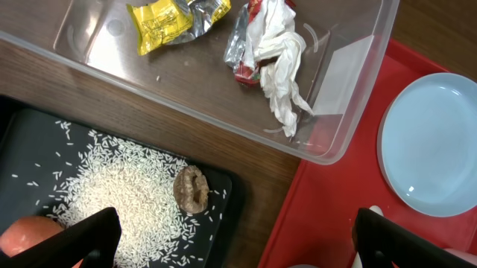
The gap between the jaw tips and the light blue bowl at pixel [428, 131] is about 14 in.
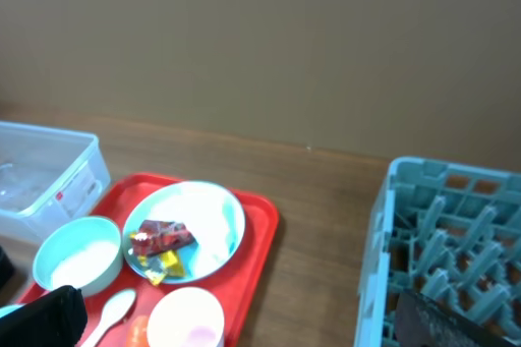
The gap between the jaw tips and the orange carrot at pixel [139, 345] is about 13 in.
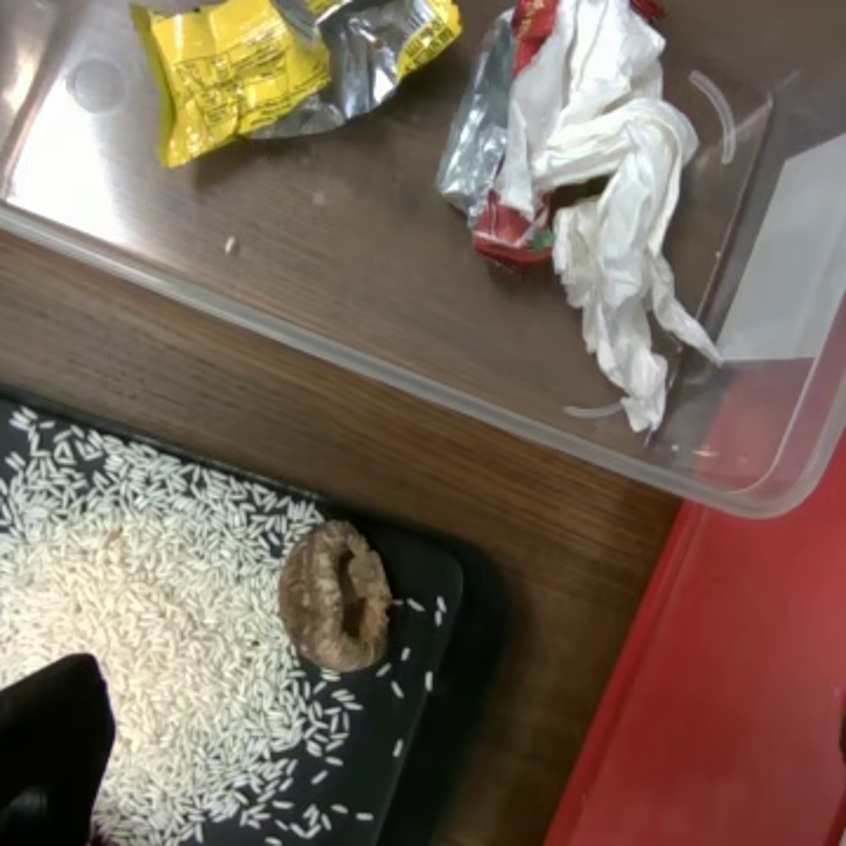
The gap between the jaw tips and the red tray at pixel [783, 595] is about 10 in.
